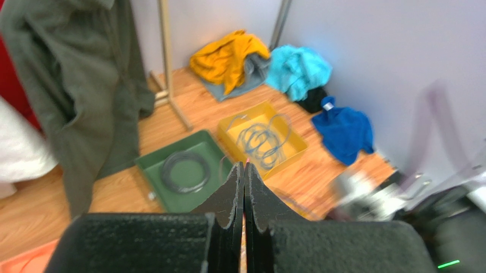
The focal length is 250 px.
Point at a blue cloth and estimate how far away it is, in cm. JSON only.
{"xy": [341, 123], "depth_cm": 77.9}
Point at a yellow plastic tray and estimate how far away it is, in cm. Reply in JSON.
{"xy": [260, 113], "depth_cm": 79.0}
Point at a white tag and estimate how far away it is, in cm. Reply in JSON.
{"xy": [328, 106], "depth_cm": 81.2}
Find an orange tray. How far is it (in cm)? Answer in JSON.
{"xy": [36, 256], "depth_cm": 47.3}
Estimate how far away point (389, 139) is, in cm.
80.8
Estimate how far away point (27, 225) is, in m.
0.505
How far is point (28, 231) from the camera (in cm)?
49.9
